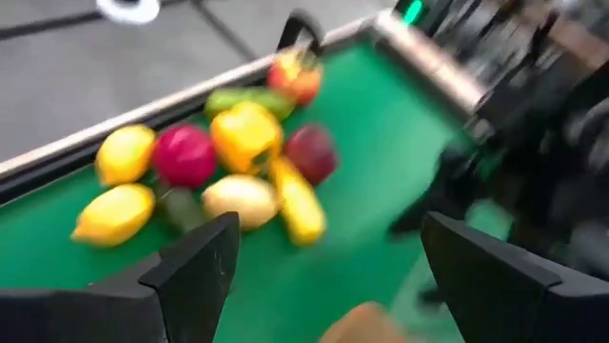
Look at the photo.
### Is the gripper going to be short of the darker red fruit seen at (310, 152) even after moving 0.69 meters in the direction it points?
No

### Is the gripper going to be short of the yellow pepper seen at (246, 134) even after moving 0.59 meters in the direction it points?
No

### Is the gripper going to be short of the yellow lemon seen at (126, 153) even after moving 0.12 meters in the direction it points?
Yes

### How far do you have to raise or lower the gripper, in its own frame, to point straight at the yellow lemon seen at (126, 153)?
0.033 meters down

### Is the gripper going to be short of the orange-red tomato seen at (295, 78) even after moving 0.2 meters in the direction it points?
Yes

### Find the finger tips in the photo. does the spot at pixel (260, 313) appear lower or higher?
Lower

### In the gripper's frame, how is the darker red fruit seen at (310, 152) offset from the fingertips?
0.006 meters left, 0.052 meters down, 0.279 meters forward

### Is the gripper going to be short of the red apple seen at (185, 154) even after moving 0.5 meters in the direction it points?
No

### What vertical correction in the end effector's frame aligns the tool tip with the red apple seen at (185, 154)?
0.037 meters down

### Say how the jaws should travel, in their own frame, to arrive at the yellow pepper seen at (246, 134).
0.079 meters left, 0.023 meters down, 0.251 meters forward

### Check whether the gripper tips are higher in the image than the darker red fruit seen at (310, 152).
No

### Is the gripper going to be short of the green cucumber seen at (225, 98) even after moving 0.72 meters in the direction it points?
No

